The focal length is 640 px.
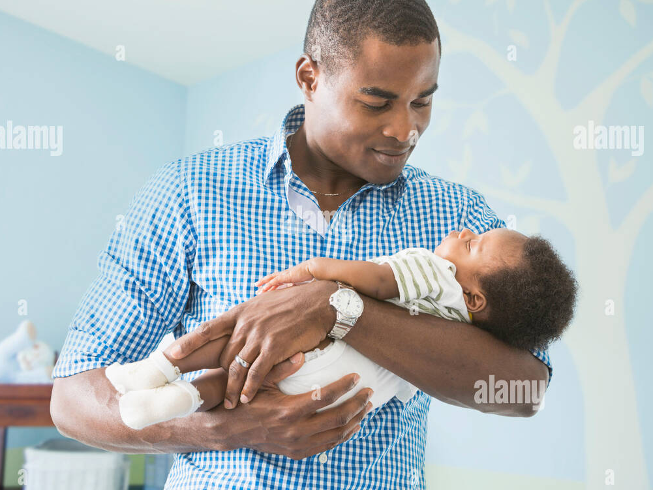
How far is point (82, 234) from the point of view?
156 inches

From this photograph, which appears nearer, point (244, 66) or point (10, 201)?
point (10, 201)

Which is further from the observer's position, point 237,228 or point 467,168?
point 467,168

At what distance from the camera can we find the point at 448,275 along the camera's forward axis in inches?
42.1

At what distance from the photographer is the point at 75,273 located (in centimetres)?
393

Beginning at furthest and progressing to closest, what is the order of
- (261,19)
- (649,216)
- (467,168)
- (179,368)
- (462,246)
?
(261,19) > (467,168) > (649,216) > (462,246) > (179,368)

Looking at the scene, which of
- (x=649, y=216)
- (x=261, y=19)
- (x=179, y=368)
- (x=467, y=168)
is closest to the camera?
(x=179, y=368)

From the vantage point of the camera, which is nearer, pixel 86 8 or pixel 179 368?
pixel 179 368

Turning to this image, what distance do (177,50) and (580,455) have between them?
327cm

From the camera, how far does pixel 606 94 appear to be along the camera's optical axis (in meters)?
2.73

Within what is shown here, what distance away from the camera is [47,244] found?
377cm

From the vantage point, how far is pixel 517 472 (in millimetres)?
2829

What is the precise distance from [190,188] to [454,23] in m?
2.58

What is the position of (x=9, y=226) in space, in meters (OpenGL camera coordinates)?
(-1.79, 0.10, -3.57)

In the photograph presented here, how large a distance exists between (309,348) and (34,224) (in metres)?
3.23

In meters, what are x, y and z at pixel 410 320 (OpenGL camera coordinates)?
(0.13, -0.12, -1.00)

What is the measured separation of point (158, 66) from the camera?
432cm

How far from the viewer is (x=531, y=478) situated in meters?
2.78

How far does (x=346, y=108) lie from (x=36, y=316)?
3167mm

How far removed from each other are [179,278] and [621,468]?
2252 mm

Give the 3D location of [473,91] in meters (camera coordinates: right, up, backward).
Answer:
(0.72, 0.75, -3.15)

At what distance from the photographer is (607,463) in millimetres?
2611

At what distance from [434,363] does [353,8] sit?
639 millimetres
